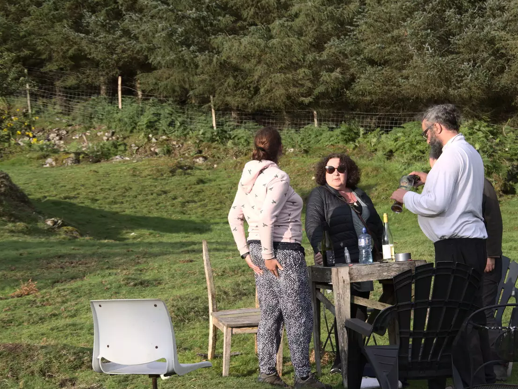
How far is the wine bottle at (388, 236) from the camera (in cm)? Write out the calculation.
Edges: (385, 213), (387, 260)
Physical size ≈ 37.4 cm
Size in pixels = sqrt((387 - 385)^2 + (260 - 213)^2) = 47 px
Focal length ≈ 720 px
Depth = focal length * physical size / size in pixels = 720 * 37.4 / 47 = 572.9 cm
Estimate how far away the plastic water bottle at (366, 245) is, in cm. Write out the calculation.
Edges: (364, 226), (365, 264)
Physical size ≈ 30.2 cm
Size in pixels = sqrt((365 - 364)^2 + (264 - 226)^2) = 38 px
Depth = focal length * physical size / size in pixels = 720 * 30.2 / 38 = 572.2 cm
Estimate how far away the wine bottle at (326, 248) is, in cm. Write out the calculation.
Edges: (323, 225), (333, 266)
Physical size ≈ 35.3 cm
Size in pixels = sqrt((333 - 323)^2 + (266 - 225)^2) = 42 px
Depth = focal length * physical size / size in pixels = 720 * 35.3 / 42 = 605.1 cm
